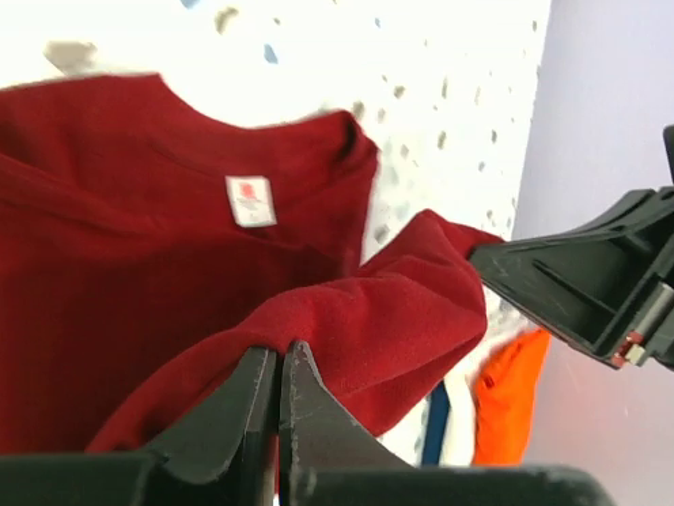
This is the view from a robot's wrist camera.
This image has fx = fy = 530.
### I want to know how far point <366, 74> is from the camera.
13.9 inches

### in the picture how much farther away point <605, 339> is than point <368, 282>
3.7 inches

### Which has more distance from the camera: point <565, 463> or point <257, 98>?
Point <565, 463>

### Say the depth of point <669, 484>.
26.9 inches

### What's the camera's distance to point <567, 219>?
27.7 inches

### Give an estimate of the distance between point <605, 339> and point <257, 98>.
8.7 inches

